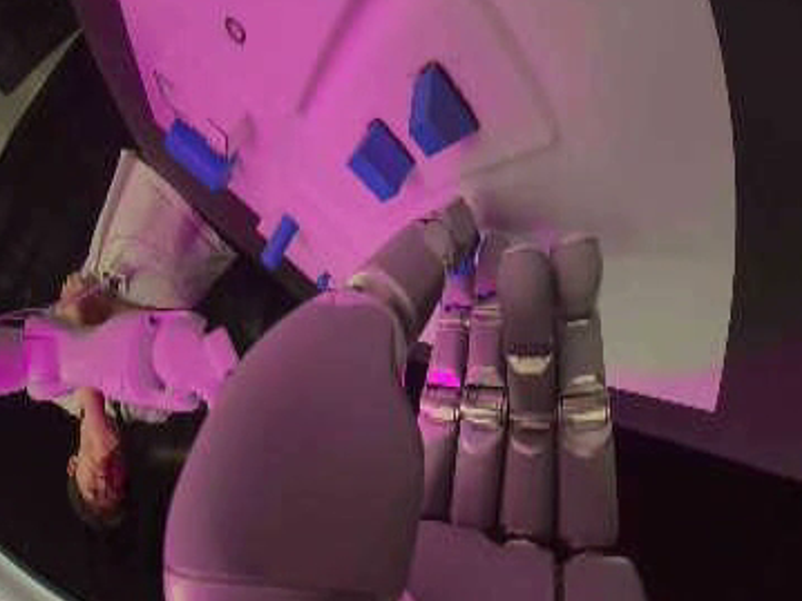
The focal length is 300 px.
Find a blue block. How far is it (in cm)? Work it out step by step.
Pixel: (443, 117)
Endpoints: (416, 84), (454, 142)
Size in the image = sqrt((454 - 416)**2 + (142 - 84)**2) = 69 px
Real size ~ 1.9 cm
Distance = focal length * real size / size in the image = 300 * 1.9 / 69 = 8.3 cm
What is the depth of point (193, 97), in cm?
14.4
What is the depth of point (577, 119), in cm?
6.9
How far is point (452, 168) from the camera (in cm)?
10.8
